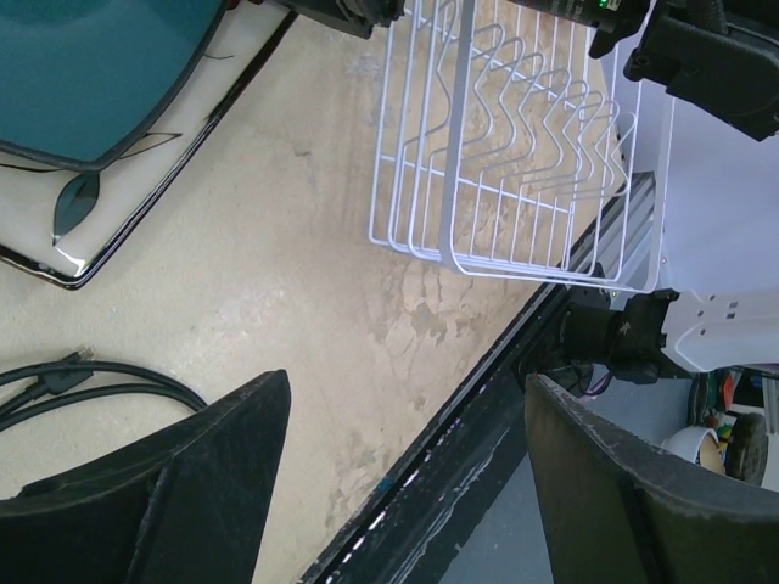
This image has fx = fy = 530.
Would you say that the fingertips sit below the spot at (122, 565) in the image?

no

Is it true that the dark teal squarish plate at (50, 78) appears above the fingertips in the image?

yes

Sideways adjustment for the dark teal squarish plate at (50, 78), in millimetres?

left by 150 millimetres

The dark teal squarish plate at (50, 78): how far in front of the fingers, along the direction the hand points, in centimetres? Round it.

approximately 13 centimetres

